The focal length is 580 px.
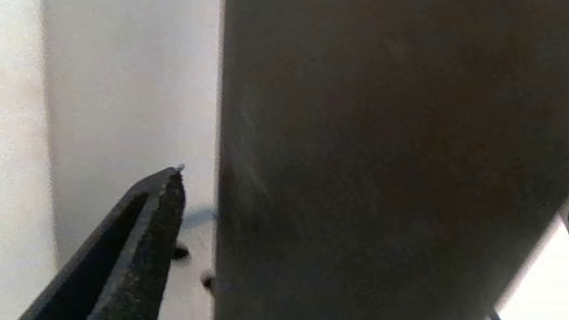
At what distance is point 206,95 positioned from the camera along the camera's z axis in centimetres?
18.3

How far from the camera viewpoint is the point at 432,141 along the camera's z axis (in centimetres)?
8.5

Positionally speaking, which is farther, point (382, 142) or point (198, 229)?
point (198, 229)

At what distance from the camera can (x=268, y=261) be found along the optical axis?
4.49 inches

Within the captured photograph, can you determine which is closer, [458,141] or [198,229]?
[458,141]

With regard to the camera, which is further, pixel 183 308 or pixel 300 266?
pixel 183 308

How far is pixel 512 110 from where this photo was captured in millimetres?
80

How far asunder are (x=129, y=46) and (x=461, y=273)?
0.300 ft

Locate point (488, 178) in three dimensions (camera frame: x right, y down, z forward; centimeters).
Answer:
(3.2, 0.3, 8.8)

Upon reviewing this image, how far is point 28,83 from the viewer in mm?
123

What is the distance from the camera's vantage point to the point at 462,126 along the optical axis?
0.270 feet

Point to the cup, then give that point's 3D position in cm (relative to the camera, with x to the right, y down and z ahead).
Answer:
(414, 151), at (2.0, -0.1, 8.6)

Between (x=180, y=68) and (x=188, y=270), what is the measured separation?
0.065 metres

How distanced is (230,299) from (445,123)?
0.235 feet

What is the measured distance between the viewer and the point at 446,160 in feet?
0.283

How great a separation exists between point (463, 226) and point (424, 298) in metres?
0.019

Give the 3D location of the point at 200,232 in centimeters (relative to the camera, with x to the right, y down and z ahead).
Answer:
(-2.9, 2.5, 20.5)

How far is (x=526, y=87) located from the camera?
0.078 meters
